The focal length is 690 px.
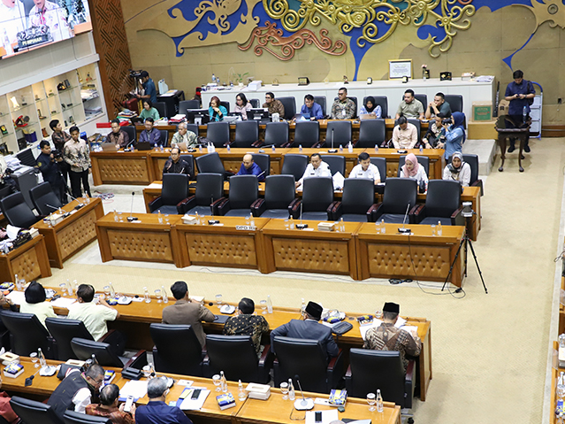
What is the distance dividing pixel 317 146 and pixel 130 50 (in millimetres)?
6825

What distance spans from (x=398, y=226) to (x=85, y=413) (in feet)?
16.1

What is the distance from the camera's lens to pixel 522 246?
383 inches

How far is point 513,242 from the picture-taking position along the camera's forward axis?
32.4ft

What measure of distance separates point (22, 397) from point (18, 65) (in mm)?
9317

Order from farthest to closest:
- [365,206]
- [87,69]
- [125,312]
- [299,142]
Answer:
1. [87,69]
2. [299,142]
3. [365,206]
4. [125,312]

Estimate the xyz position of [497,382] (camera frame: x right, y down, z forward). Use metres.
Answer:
(2.15, 1.71, 6.93)

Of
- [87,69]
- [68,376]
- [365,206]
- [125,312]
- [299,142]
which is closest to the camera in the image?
[68,376]

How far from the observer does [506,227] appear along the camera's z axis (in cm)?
1038

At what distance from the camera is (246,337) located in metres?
6.38

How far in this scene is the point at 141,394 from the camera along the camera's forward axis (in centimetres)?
609

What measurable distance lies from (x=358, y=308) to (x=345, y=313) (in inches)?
56.9

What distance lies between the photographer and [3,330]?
303 inches

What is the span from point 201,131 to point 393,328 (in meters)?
8.96

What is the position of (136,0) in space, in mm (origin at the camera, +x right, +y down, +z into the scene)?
(-3592, -5193, 17042)

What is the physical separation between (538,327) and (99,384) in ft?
15.8

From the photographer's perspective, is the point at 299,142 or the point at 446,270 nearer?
the point at 446,270

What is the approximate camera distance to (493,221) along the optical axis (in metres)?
10.6

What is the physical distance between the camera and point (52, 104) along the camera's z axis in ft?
51.3

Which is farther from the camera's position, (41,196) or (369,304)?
(41,196)

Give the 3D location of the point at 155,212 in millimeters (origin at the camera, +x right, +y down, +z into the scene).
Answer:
(-2087, 2, 11261)

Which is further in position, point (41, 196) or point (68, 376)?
point (41, 196)

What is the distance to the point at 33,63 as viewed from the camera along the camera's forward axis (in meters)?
14.7
